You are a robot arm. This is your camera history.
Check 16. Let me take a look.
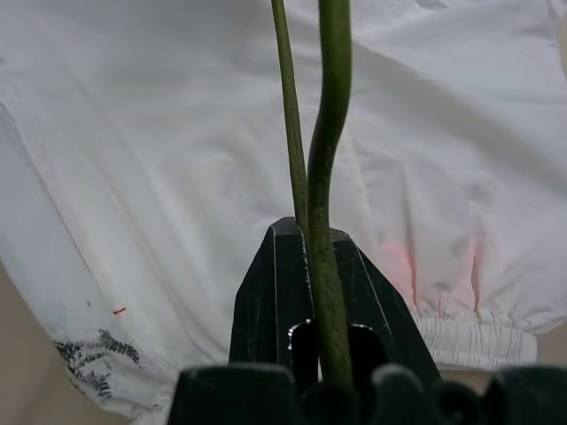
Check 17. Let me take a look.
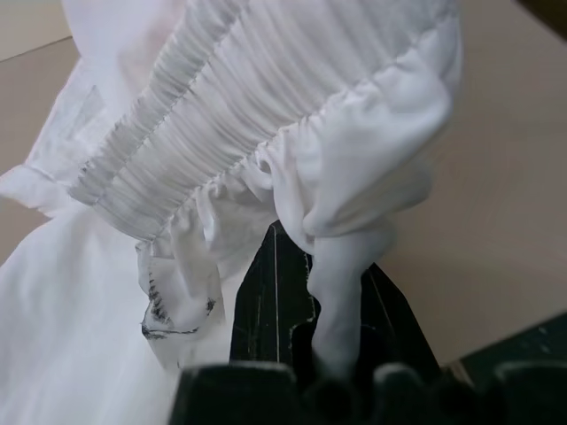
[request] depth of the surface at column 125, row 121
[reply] Estimated at 8.2 cm.
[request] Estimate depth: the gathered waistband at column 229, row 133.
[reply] Around 7.3 cm.
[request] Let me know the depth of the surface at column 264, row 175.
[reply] 7.1 cm or so.
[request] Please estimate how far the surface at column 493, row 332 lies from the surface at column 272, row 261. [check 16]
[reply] Best guess: 19.5 cm.
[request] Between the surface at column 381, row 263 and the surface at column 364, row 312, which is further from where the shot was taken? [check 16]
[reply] The more distant is the surface at column 381, row 263.
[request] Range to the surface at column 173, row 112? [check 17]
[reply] It's roughly 7.7 cm from the lens.
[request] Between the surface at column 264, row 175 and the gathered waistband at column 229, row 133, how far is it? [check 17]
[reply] They're about 1.2 cm apart.
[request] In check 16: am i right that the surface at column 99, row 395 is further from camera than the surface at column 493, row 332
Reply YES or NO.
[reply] NO
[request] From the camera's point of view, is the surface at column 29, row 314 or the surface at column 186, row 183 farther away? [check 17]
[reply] The surface at column 29, row 314, I'd say.
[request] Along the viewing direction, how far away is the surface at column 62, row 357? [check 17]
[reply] It's roughly 17.5 cm from the lens.
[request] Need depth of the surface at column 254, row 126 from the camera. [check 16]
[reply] Maybe 23.1 cm.
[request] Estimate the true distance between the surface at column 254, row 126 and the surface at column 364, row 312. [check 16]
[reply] ~18.8 cm
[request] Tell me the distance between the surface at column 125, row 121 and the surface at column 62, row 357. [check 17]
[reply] Around 15.2 cm, point to point.
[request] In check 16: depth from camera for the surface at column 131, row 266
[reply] Approximately 17.3 cm.
